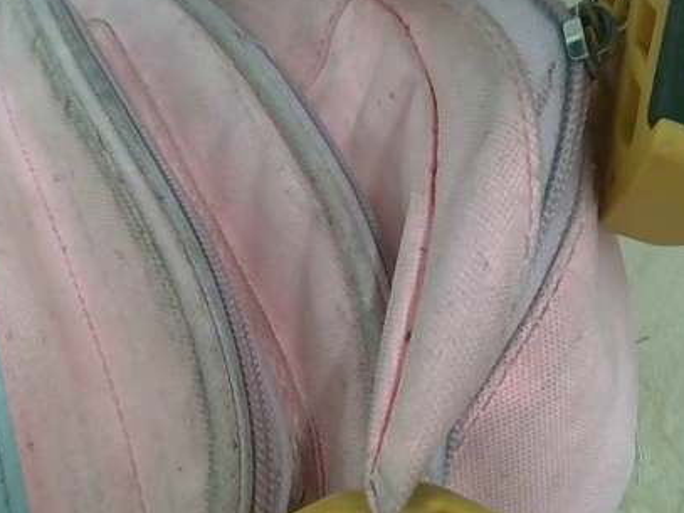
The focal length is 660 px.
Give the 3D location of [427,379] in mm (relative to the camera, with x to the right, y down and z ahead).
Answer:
(12, 17, 88)

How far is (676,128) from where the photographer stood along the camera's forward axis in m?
0.082

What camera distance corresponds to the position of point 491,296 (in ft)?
0.299

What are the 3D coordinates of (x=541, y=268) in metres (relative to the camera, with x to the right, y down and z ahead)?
(0.030, 0.002, 0.098)

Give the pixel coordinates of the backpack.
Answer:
[182, 217]

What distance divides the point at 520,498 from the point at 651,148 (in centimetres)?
6.1

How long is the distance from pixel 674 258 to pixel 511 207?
175 mm

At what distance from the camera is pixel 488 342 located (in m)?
0.092

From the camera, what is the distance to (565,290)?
0.101 meters

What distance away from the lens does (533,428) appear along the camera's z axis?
106mm

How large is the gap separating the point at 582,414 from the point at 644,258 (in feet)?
0.502

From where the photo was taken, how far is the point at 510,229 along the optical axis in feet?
0.305

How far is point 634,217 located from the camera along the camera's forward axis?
101 mm

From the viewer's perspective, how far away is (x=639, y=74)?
0.295ft

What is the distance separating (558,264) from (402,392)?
1.29 inches
